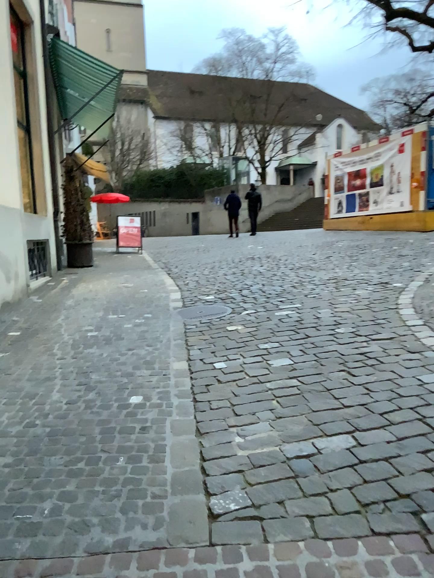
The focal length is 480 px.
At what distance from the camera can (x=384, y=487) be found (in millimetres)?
2092

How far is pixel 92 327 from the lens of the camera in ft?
15.8

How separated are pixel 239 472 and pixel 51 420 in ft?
4.06

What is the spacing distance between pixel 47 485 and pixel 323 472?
1264 mm

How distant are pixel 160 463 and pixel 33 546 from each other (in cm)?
70

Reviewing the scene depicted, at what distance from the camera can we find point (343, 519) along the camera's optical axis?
190 cm

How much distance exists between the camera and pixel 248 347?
13.5ft

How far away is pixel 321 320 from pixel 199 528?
3192 millimetres

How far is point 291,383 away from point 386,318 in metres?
1.90

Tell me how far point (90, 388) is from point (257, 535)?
181 cm

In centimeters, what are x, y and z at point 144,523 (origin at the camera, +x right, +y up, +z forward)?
(-28, -96, 190)

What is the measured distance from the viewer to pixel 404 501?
2.01m

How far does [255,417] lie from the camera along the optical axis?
2799mm

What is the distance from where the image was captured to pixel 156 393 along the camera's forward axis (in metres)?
3.20

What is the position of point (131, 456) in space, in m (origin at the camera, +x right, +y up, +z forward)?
(-0.43, -0.87, 2.41)

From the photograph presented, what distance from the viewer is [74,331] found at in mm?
4695

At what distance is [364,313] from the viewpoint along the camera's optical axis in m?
4.95

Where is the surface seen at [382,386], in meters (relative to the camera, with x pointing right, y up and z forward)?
(1.09, -0.68, 3.15)
